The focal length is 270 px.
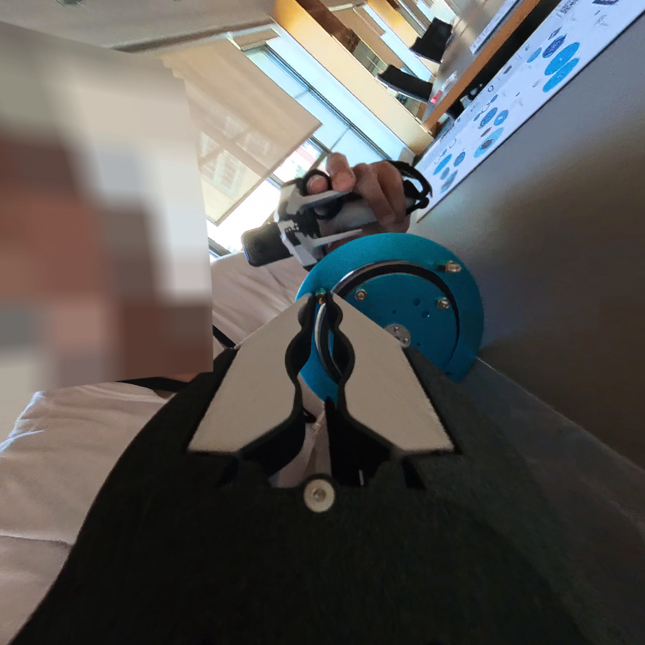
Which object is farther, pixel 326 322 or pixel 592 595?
pixel 326 322

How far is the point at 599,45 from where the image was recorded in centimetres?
26.1

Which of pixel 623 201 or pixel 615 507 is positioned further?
pixel 623 201

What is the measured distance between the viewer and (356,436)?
0.07 m

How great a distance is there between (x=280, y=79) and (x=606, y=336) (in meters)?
5.03

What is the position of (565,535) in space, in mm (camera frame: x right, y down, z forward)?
(88, 77, 98)

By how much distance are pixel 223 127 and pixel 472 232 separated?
2908mm

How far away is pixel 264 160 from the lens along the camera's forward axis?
2.53 m

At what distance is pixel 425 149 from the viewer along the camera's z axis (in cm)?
429.3

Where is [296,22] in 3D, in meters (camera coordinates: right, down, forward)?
(-0.348, -4.018, 3.618)

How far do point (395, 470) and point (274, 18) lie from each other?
554.6 cm

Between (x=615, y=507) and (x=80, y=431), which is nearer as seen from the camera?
(x=615, y=507)

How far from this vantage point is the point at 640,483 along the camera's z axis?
90 millimetres

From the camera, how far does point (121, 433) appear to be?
289mm

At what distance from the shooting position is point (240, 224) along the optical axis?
7.829 feet

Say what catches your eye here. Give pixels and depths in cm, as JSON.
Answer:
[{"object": "wheel", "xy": [383, 254], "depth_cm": 14.9}]

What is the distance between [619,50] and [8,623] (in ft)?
2.20

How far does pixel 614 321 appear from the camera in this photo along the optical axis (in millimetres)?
124
